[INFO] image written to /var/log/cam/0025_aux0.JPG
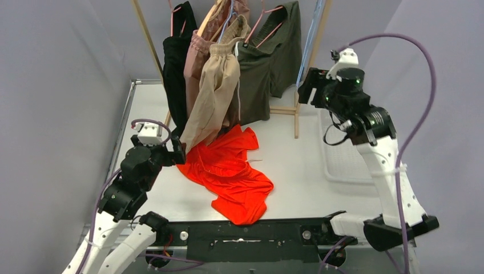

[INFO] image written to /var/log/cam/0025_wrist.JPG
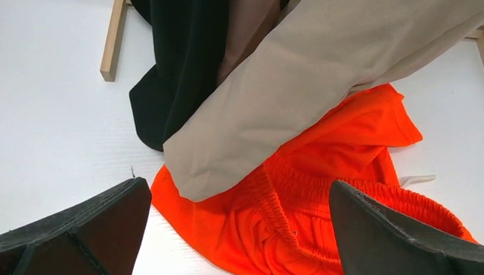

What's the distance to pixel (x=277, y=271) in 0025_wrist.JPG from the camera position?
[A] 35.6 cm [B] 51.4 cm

A

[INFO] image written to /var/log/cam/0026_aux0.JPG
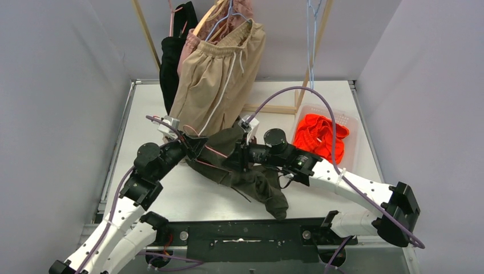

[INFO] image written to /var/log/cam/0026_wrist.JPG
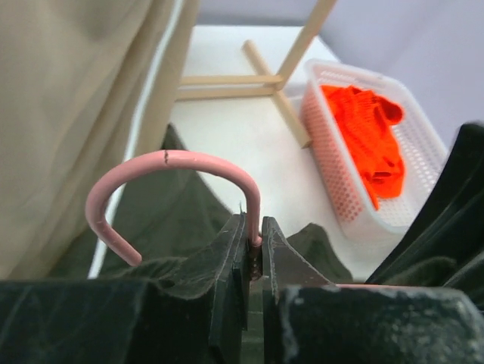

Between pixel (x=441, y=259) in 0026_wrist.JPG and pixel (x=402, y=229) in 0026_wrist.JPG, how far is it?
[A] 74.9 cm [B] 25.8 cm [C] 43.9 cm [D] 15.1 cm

B

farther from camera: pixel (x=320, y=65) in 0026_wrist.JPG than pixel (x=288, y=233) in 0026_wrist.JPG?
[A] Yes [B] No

A

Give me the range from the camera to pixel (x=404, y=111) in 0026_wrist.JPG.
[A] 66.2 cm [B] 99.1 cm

A

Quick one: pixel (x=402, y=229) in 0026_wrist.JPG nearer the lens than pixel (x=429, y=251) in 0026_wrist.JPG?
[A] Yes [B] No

B

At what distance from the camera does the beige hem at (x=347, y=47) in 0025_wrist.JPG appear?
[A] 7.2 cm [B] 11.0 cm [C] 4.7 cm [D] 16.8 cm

D

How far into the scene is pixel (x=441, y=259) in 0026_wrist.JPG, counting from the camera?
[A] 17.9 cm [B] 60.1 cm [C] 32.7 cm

A

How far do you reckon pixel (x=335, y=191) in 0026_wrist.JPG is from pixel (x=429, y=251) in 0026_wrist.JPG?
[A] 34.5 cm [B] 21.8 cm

A

